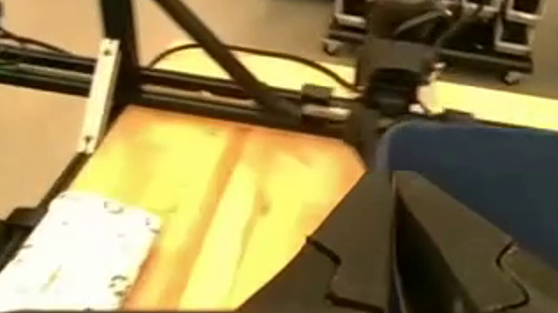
pixel 141,273 vs pixel 481,80 farther - pixel 481,80
camera distance pixel 238,25 minus pixel 423,234 - 2576 mm
more distant: pixel 447,218 or pixel 212,236 - pixel 212,236
depth of pixel 242,257 - 647 mm
